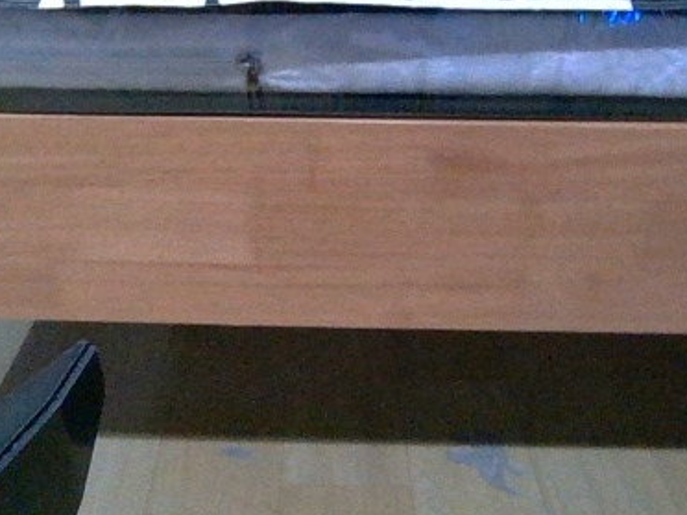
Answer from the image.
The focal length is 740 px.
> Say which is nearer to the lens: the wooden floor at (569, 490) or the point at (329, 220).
The point at (329, 220).
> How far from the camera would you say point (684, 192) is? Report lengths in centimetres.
About 44.7 centimeters.
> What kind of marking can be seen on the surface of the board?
wood grain
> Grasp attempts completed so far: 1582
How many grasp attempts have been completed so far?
So far, 1582 grasp attempts have been completed.
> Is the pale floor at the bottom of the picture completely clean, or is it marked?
The floor is marked with a few bluish patches.
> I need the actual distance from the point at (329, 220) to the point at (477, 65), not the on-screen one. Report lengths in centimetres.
About 12.8 centimeters.
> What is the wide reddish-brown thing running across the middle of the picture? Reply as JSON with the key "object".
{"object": "wooden board"}
